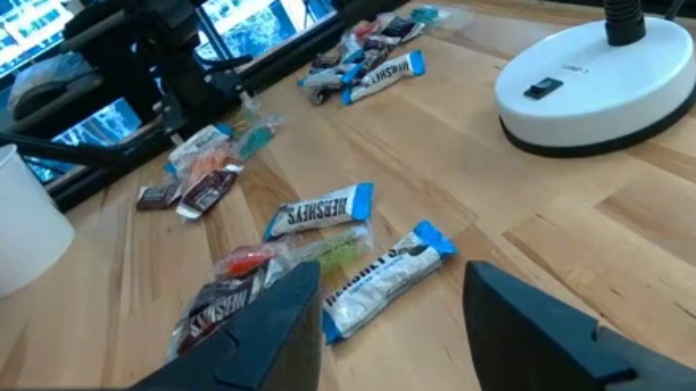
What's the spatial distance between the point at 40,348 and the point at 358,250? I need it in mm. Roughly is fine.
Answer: 303
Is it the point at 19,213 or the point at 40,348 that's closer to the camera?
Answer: point at 40,348
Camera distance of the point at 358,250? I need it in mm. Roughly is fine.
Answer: 342
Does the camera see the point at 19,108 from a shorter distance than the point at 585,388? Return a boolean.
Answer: false
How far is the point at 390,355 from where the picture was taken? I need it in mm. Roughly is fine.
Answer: 268
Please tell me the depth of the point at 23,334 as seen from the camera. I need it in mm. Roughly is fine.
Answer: 475
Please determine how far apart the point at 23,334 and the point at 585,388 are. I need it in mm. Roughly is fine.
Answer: 540
